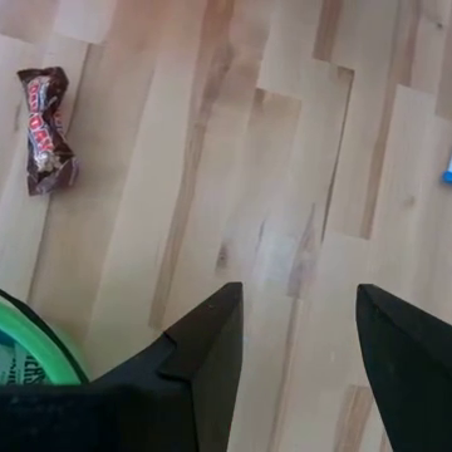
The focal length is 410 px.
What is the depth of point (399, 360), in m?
0.080
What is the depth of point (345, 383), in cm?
35.4
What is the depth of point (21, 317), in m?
0.194
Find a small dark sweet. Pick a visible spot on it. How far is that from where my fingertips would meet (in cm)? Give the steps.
Where the fingertips would meet: pixel (302, 300), depth ~ 11.0 cm
Small dark sweet: pixel (50, 158), depth ~ 30.2 cm
Forward = object depth - fingertip depth = 30.2 - 11.0 = 19.2 cm
Right of the fingertips ~ -17.0 cm
Down from the fingertips ~ -7.2 cm
Total distance = sqrt(forward**2 + right**2 + down**2) = sqrt(19.2**2 + (-17.0)**2 + (-7.2)**2) = 26.6 cm
